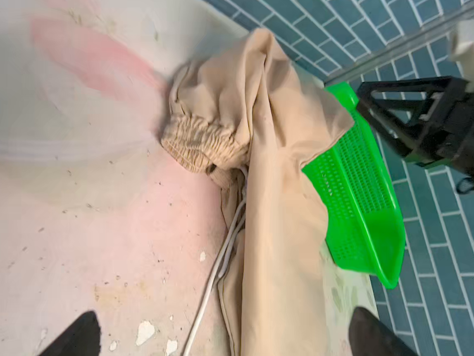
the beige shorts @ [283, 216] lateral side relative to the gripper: right
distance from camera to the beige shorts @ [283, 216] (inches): 14.2
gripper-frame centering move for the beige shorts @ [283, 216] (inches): 3.2 right, then 5.5 down
